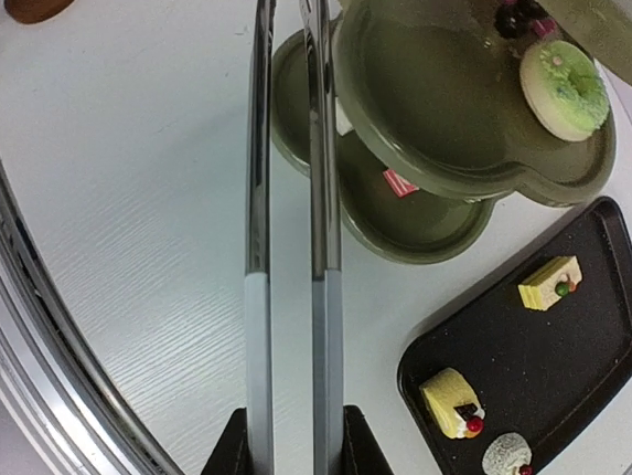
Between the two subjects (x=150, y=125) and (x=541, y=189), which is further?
(x=150, y=125)

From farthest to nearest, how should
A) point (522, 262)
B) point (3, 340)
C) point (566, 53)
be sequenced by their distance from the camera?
point (522, 262), point (3, 340), point (566, 53)

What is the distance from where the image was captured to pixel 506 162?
0.201 meters

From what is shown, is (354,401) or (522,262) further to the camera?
(522,262)

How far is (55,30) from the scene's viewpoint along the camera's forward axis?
288 mm

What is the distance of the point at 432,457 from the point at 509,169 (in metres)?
0.296

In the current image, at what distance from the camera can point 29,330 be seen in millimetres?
267

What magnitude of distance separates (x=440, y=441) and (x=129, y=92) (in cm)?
44.9

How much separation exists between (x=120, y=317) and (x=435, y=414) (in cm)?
29.3

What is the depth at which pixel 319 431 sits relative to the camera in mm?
71

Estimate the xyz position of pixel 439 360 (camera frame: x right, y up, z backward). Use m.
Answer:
(0.117, -0.116, -0.334)

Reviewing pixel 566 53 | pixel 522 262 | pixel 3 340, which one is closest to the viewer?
pixel 566 53

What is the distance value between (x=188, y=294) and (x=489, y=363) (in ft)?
0.972

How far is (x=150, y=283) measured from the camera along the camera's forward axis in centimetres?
29.7

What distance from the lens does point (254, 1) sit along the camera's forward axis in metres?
0.322

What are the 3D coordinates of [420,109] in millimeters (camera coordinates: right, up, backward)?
(57, 69, -194)

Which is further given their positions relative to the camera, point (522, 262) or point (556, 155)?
point (522, 262)

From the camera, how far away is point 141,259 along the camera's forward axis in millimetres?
297

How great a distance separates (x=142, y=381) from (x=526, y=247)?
394mm

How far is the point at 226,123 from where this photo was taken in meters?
0.313

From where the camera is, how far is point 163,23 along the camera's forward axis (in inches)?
12.09

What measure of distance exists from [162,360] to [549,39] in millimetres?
380

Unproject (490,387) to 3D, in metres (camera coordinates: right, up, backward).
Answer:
(0.180, -0.153, -0.343)
